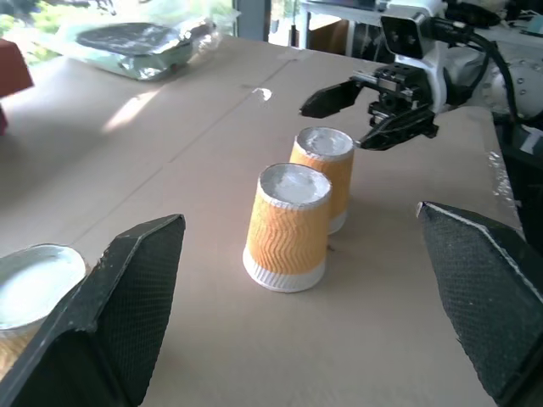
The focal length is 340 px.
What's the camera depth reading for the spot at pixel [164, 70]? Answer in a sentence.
The camera sees the spot at pixel [164, 70] at a depth of 0.555 m.
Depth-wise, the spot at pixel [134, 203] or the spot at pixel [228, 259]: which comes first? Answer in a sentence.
Comparing the spot at pixel [134, 203] and the spot at pixel [228, 259], the smaller distance from the camera belongs to the spot at pixel [228, 259].
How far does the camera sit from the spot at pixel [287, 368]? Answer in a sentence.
The camera sees the spot at pixel [287, 368] at a depth of 0.226 m.
